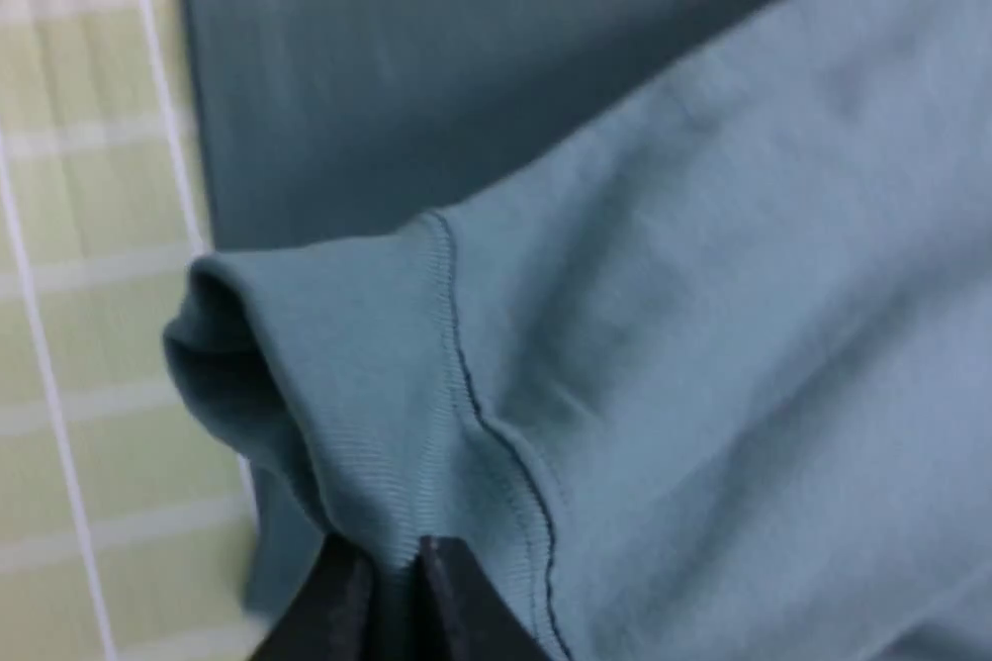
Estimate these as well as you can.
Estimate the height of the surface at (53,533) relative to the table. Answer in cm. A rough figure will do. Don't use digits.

zero centimetres

